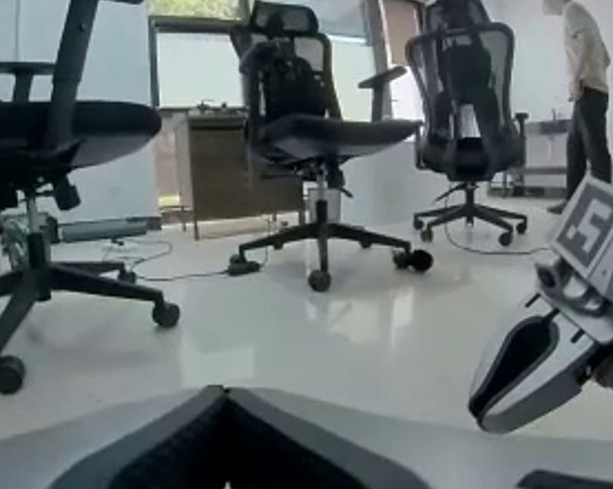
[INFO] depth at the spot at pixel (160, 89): 97 inches
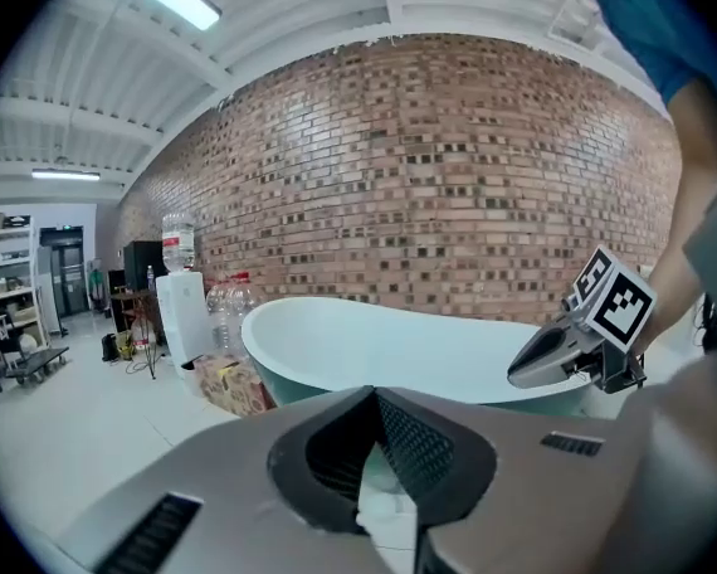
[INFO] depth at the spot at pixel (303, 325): 33 inches
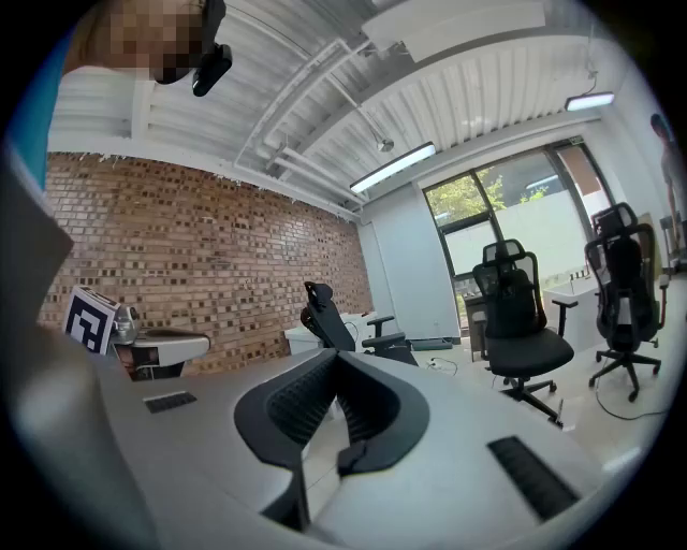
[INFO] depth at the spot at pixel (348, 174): 95 inches
